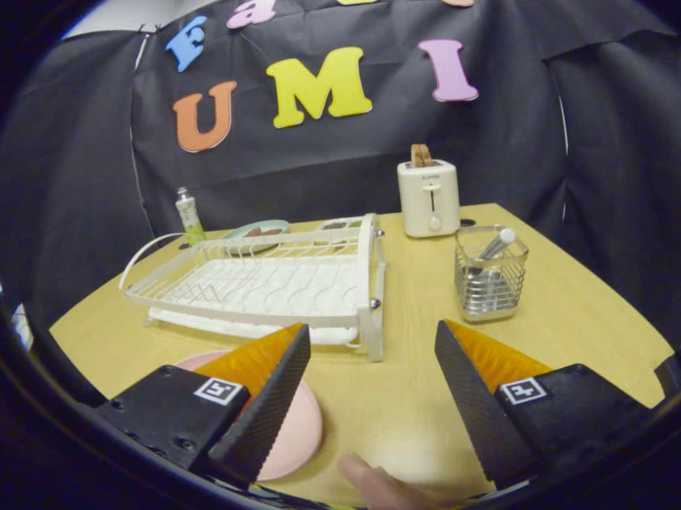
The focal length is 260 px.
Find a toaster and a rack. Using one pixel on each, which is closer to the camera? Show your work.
Toaster: pixel (427, 184), depth ≈ 51.3 cm
Rack: pixel (248, 285), depth ≈ 41.5 cm
Compare the depths: 41.5 < 51.3
Answer: rack
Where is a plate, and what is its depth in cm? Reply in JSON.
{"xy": [273, 224], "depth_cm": 81.2}
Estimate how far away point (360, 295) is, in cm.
22.9
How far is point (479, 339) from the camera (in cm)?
11.1
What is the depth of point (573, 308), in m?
0.252
